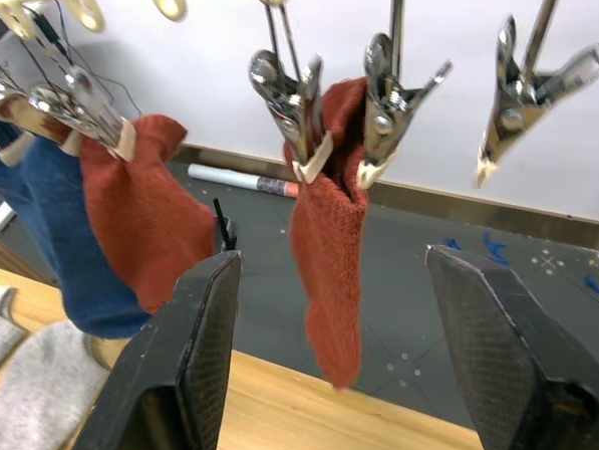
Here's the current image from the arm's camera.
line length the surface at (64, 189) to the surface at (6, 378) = 191 millimetres
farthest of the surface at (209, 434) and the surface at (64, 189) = the surface at (64, 189)
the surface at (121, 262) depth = 246 millimetres
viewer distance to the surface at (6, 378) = 308 millimetres
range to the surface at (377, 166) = 153 millimetres
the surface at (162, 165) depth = 215 millimetres
